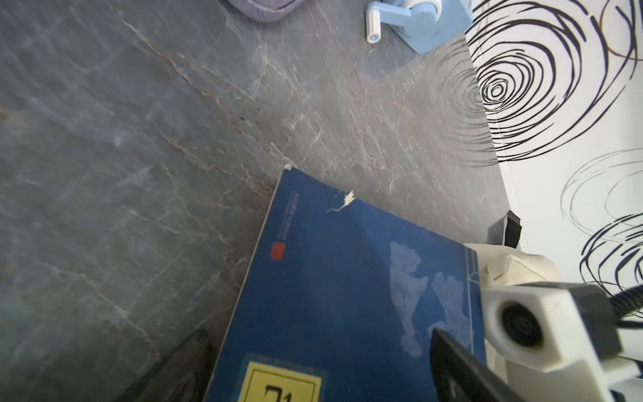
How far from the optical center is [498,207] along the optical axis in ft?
1.470

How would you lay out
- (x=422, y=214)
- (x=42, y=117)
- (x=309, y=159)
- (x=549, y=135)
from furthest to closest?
(x=549, y=135)
(x=422, y=214)
(x=309, y=159)
(x=42, y=117)

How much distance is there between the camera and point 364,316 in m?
0.107

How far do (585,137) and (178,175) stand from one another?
2.099 ft

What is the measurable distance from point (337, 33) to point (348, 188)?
4.14 inches

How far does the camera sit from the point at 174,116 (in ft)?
0.318

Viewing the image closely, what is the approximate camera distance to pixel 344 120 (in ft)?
0.554

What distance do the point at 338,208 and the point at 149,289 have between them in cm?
8.3

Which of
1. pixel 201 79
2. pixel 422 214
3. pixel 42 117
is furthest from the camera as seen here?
pixel 422 214

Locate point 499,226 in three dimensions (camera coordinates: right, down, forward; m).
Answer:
(0.331, 0.044, 0.442)

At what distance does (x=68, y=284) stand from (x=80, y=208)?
22 mm

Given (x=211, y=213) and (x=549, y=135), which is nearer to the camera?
(x=211, y=213)

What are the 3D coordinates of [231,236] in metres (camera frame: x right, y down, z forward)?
(-0.041, 0.015, 0.108)

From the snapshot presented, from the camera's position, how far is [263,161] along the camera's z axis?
0.123m

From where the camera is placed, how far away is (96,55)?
0.270 feet

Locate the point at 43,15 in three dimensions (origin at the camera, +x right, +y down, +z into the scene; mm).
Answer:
(-87, -55, 75)

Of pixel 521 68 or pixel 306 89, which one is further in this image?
pixel 521 68

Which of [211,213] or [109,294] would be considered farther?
[211,213]

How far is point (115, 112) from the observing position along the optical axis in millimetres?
84

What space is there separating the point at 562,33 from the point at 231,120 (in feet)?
1.773

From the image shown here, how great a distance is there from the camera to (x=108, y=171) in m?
0.082

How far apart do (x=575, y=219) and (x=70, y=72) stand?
0.767m

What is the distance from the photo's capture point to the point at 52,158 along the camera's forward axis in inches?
2.88
